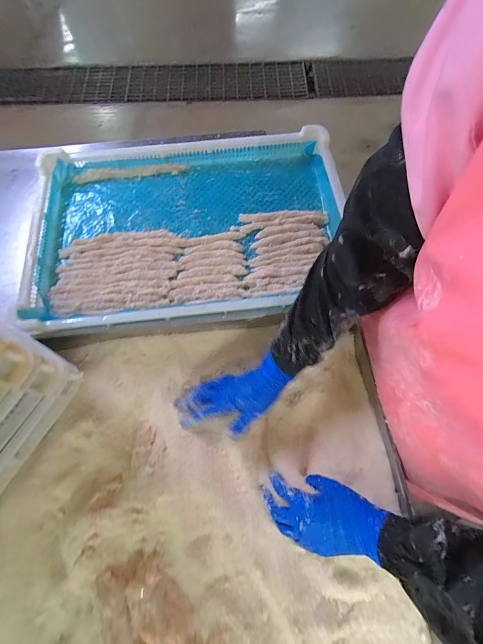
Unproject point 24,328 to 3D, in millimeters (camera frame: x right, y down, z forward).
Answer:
(-348, 11, 479)

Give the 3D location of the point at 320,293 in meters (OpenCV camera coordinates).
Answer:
(0.104, -0.037, 0.392)

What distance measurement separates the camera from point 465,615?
0.27m

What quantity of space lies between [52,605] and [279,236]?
0.66 metres

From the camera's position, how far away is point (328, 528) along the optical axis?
1.279 ft

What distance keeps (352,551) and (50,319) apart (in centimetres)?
55.9

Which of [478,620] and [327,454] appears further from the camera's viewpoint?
[327,454]

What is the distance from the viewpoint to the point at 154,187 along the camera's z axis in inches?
25.26

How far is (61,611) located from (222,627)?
0.720 ft

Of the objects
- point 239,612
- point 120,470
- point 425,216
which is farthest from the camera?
point 120,470

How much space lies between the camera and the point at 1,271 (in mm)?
636

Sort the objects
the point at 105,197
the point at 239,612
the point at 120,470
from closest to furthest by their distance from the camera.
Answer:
the point at 239,612
the point at 120,470
the point at 105,197

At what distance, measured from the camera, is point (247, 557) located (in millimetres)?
422

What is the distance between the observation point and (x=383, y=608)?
0.39 metres

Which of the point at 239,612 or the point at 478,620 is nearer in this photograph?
the point at 478,620

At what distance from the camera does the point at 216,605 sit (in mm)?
398

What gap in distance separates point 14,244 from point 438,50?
0.80 metres

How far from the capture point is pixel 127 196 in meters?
0.64

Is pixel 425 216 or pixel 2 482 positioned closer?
pixel 425 216

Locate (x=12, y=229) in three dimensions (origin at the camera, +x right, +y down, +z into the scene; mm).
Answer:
(-532, -215, 693)

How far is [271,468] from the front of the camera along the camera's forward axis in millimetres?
486

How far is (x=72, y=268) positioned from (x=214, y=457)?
428 millimetres

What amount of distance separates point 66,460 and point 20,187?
701mm
